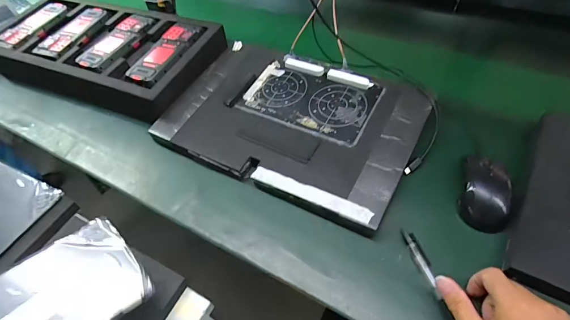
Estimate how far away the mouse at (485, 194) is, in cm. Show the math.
Edges: (485, 158), (485, 232)
Physical size ≈ 9.8 cm
Size in pixels = 232 - 158 = 74 px
Focal length ≈ 330 px
Depth = focal length * physical size / size in pixels = 330 * 9.8 / 74 = 43.7 cm
